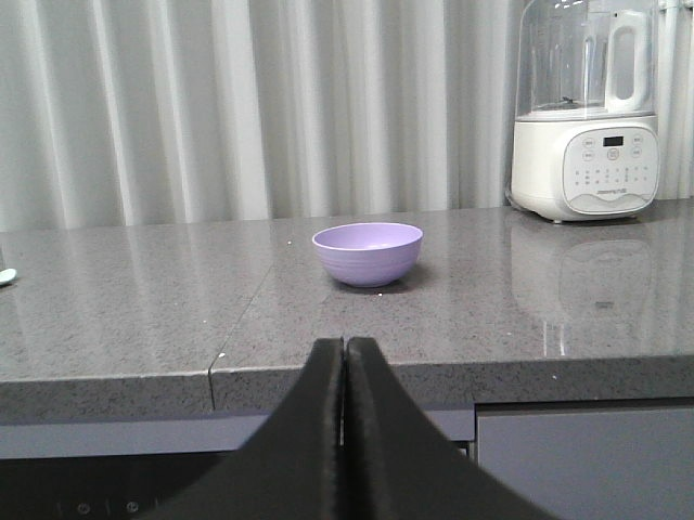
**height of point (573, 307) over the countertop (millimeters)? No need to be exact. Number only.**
0

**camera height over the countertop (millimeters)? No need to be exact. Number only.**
214

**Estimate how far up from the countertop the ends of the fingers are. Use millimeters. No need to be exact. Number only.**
154

